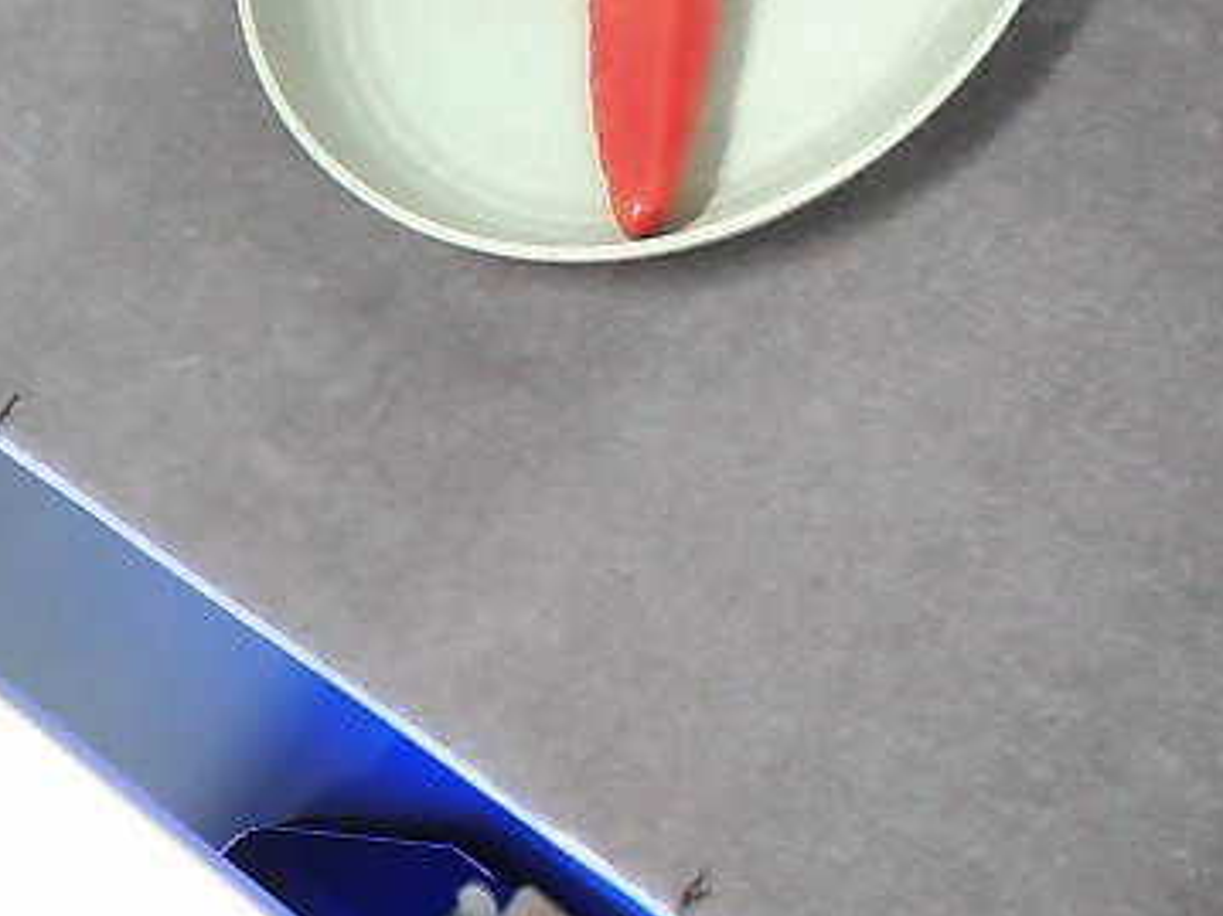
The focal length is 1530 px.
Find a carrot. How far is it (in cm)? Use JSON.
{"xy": [655, 1], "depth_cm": 36.0}
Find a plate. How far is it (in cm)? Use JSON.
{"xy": [410, 1], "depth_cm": 39.9}
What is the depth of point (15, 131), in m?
0.421
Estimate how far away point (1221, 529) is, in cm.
31.8
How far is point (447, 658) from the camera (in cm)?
35.5
